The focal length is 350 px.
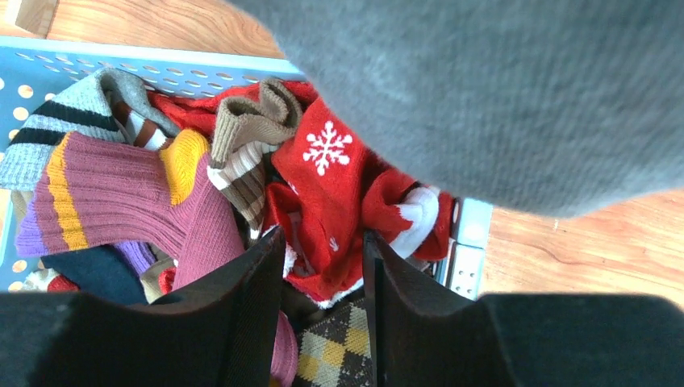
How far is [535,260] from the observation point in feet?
0.67

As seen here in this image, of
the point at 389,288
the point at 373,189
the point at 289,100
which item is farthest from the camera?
the point at 289,100

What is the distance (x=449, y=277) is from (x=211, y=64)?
0.14 m

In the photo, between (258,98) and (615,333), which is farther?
(258,98)

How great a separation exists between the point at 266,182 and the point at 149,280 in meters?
0.10

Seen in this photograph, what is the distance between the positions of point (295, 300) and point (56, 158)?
0.15 meters

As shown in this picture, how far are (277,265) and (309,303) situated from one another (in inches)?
3.10

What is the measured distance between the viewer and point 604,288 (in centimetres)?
19.7

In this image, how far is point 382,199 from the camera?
0.433ft

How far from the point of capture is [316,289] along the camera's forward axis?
18.1cm

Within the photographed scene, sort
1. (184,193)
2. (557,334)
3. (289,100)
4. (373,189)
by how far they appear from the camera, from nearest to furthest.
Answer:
(557,334) → (373,189) → (289,100) → (184,193)

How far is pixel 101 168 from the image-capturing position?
19.0 cm

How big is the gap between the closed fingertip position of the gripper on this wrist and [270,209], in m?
0.05

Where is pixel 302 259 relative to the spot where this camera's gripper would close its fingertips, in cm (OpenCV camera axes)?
(-1.3, 1.5, 3.0)

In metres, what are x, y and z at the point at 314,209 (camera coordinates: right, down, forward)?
(-0.012, 0.009, 0.172)

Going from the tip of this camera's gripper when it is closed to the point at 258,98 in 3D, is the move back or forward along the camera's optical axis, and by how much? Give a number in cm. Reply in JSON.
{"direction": "forward", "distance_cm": 2.7}

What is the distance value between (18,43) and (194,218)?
0.463 ft

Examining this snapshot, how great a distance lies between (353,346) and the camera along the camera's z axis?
0.19m

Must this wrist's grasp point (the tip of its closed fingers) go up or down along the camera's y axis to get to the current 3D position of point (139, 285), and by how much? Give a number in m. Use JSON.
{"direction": "down", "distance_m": 0.042}

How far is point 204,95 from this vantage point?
21.2 centimetres

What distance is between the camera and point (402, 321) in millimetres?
65

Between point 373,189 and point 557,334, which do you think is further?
point 373,189

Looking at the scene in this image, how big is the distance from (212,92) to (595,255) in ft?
0.80

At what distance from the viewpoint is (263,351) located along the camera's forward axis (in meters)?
0.11

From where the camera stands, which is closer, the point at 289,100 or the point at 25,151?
the point at 289,100

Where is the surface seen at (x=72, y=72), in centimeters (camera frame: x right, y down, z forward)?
(-16.9, -7.5, 21.8)

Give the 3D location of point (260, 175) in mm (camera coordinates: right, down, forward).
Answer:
(-42, -9, 188)
